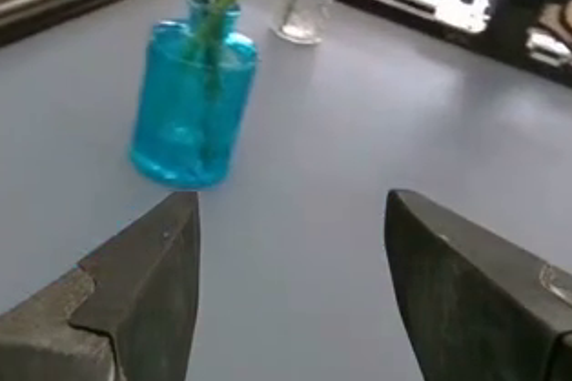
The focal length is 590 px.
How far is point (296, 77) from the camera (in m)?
0.52
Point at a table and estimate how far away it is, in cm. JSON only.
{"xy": [416, 166], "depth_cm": 43.5}
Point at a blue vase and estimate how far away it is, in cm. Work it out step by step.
Position in the image: (192, 112)
Edges: (141, 87), (244, 104)
Size in the image = sqrt((244 - 141)**2 + (104 - 87)**2) = 104 px
True size ~ 6.0 cm
Distance from the camera = focal length * true size / size in the image = 590 * 6.0 / 104 = 34.0 cm
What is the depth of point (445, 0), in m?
0.78
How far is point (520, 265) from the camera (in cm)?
7.4
